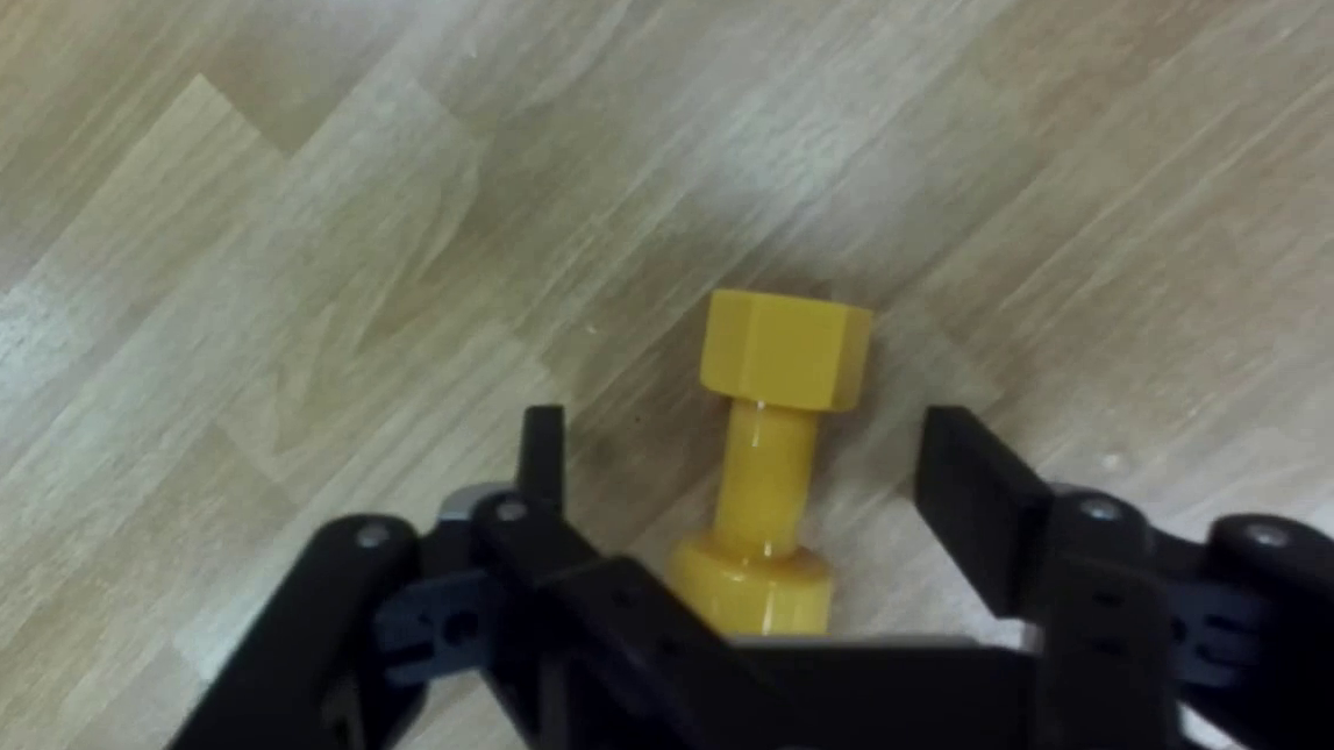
The span of the narrow shaft @ [772, 433] from edge to edge is 0.015 m.
In real life, the narrow shaft @ [772, 433] is about 0.028 m long.
